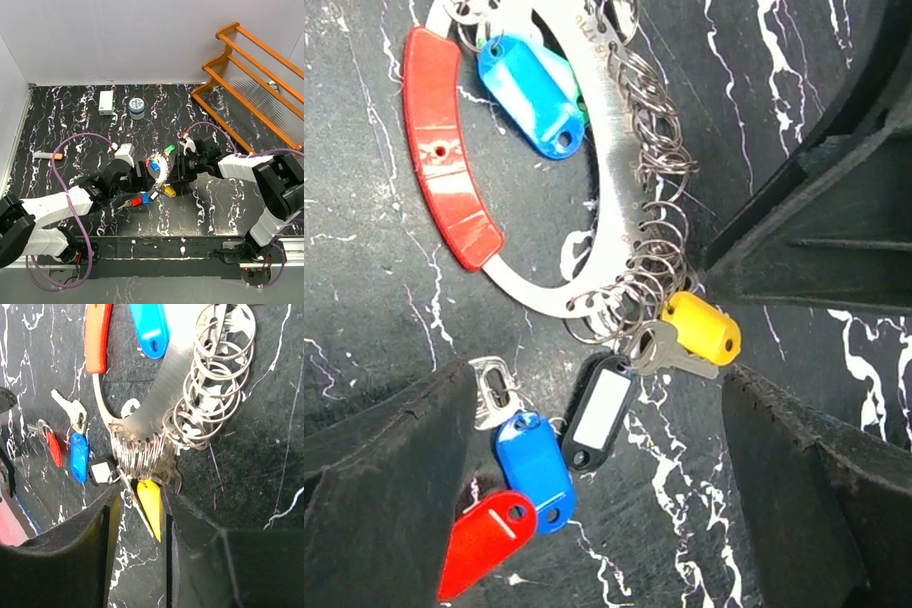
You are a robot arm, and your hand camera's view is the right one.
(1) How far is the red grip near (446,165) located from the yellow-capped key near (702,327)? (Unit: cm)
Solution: Approximately 12.3 cm.
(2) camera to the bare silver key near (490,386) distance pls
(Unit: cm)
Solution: Approximately 19.7 cm.
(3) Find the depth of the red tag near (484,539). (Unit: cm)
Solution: Approximately 18.5 cm.
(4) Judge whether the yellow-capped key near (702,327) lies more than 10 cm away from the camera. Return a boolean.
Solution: True
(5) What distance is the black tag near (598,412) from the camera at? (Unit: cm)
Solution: Approximately 21.4 cm.
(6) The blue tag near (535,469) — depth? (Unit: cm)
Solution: Approximately 20.0 cm.
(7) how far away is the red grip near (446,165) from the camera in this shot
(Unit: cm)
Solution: Approximately 18.5 cm.
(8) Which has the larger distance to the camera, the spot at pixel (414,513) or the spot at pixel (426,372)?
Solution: The spot at pixel (426,372).
